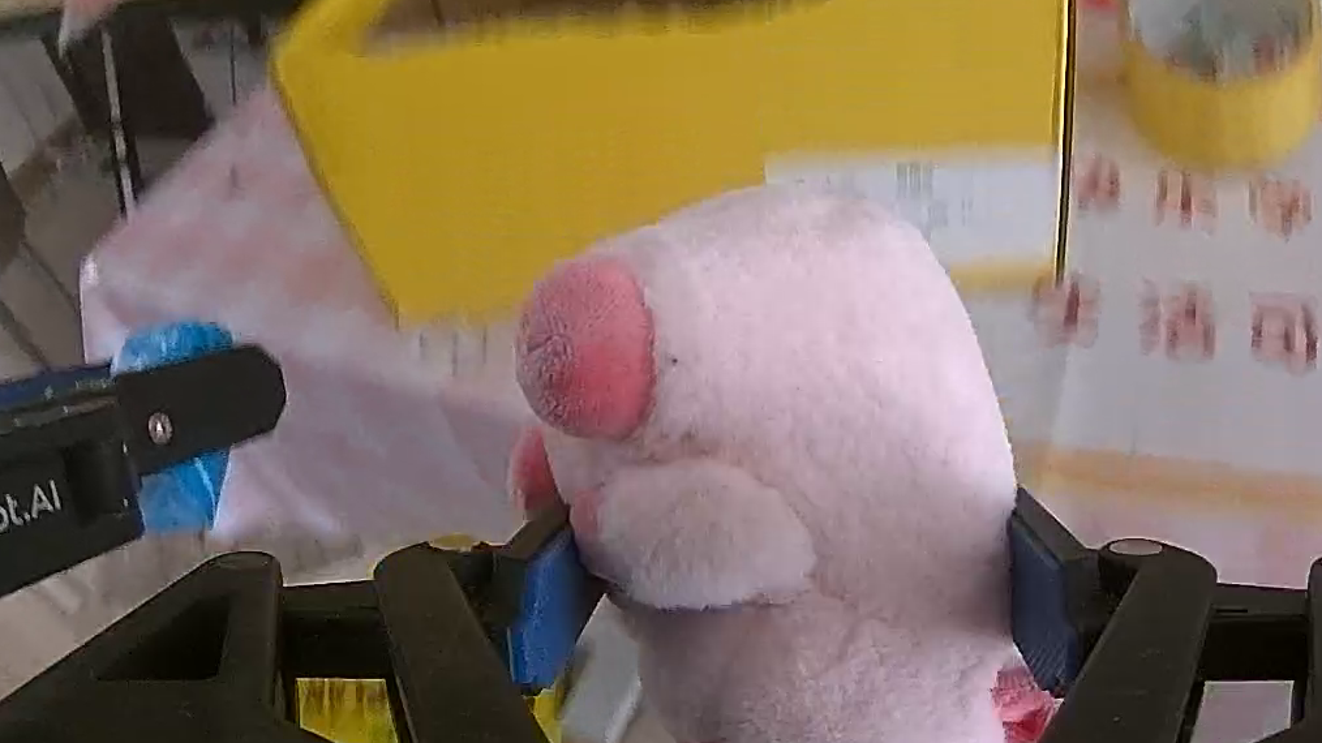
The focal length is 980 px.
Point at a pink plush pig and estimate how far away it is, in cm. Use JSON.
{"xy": [771, 437], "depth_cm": 10.9}
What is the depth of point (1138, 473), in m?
0.26
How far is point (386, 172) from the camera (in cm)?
29.4
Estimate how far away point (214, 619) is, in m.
0.08
